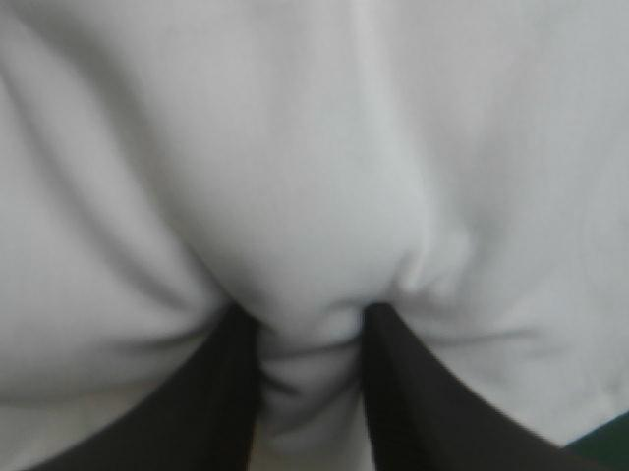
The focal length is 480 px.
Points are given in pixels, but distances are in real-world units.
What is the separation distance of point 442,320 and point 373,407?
0.03 meters

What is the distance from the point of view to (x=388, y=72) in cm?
11.2

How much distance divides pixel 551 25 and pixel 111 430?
116 mm

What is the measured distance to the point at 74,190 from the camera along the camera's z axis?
0.354 ft

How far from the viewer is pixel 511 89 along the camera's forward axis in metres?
0.11

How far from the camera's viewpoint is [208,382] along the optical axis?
3.22 inches

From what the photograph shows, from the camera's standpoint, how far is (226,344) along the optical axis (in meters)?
0.09

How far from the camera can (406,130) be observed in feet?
0.38

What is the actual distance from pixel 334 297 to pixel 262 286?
0.056ft

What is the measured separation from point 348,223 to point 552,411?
8.0cm

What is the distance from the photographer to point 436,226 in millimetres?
122

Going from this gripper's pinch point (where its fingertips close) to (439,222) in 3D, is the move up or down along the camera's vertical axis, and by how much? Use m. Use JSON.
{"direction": "up", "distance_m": 0.029}

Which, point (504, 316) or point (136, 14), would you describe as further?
point (504, 316)

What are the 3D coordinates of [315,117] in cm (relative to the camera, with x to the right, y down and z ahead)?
(0.1, -2.0, 10.5)

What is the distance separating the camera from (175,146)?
0.335 feet

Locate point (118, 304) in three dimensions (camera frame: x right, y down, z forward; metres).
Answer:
(-0.044, 0.022, 0.113)

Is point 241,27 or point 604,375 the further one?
point 604,375

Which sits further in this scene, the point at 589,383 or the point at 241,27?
the point at 589,383

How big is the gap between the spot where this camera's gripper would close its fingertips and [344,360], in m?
0.009

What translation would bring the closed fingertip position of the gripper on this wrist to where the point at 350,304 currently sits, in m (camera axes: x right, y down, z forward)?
(0.008, -0.009, -0.003)

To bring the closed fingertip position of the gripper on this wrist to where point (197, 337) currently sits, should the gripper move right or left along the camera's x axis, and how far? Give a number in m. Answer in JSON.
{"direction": "left", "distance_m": 0.030}

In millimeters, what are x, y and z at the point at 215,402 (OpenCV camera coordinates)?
(-15, 30, 75)

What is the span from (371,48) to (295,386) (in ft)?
0.27

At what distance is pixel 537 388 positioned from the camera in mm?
131
